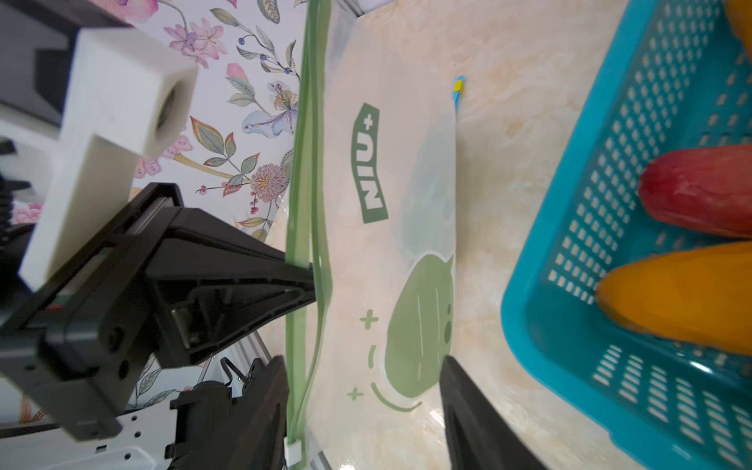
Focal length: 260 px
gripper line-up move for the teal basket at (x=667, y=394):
right 163 millimetres and down 53 millimetres
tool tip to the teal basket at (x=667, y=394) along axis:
29 millimetres
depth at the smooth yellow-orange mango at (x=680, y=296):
141 millimetres
